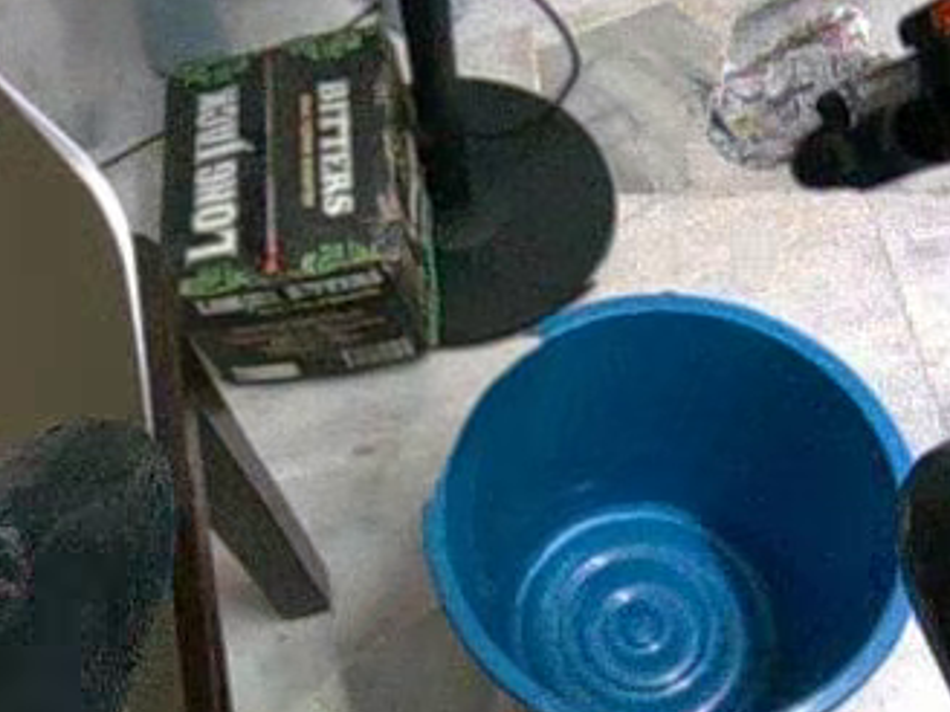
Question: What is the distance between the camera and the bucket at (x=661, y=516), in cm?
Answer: 86.7 centimeters.

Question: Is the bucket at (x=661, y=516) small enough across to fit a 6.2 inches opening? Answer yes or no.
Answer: No.

